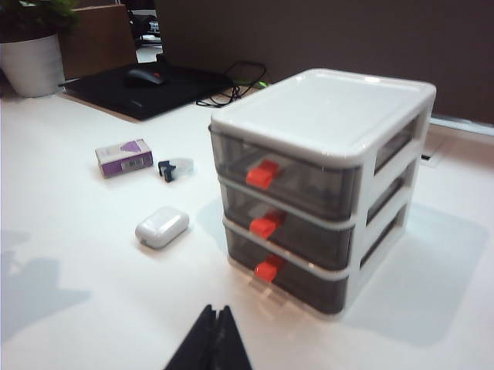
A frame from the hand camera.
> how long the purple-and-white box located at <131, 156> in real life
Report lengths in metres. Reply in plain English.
Measured along its longest side, the purple-and-white box located at <131, 156> is about 0.075 metres.
